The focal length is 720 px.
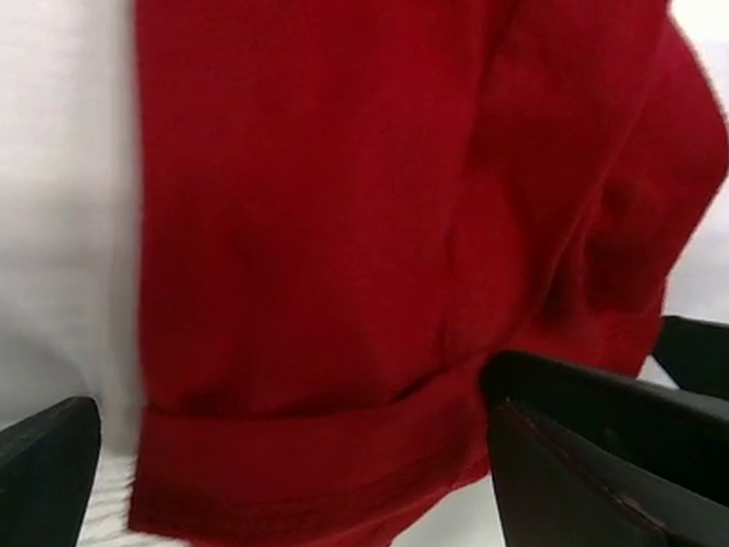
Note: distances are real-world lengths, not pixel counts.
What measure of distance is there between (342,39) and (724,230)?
0.599 feet

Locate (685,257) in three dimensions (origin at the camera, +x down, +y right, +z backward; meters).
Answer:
(-0.005, 0.109, -0.253)

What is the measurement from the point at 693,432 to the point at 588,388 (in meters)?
0.02

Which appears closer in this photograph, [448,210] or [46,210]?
[46,210]

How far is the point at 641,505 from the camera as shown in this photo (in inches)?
3.46

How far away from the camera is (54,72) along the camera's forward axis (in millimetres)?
123

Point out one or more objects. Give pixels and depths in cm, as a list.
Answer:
- shirt [287, 524]: 15.0 cm

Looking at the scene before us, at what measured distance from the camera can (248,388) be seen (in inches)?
5.72

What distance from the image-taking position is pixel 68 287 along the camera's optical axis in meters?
0.14

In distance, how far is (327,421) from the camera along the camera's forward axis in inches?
6.08

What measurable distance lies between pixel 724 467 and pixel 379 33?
0.351 ft

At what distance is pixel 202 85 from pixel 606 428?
111mm

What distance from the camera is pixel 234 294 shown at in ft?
0.46

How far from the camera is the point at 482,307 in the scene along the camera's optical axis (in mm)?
174

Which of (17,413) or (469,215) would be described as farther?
(469,215)

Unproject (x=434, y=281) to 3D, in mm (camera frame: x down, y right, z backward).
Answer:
(2, 15, -163)

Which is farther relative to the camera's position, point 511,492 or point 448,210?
point 448,210

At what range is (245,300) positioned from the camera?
0.461 feet
